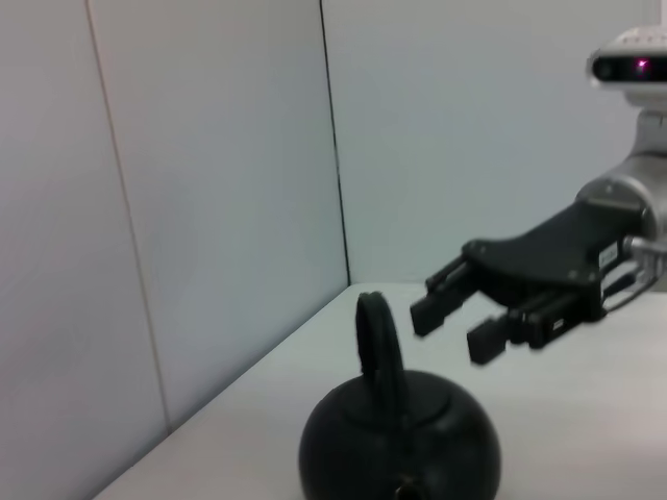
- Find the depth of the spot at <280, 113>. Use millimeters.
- 747 millimeters
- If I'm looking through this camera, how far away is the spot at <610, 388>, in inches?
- 22.5 inches
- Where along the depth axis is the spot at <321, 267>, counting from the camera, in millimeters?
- 860 millimeters
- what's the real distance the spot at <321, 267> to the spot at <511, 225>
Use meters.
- 0.253 meters
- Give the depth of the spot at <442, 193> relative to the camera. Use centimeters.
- 83.8 centimeters
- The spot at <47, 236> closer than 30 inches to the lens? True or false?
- True
